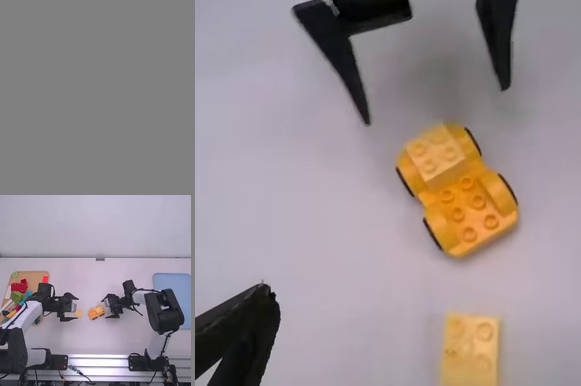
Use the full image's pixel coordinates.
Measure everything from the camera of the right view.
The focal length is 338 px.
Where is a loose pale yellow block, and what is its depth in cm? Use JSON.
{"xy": [470, 352], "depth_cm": 19.1}
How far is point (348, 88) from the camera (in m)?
0.21
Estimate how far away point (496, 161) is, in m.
0.26
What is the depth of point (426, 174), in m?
0.23
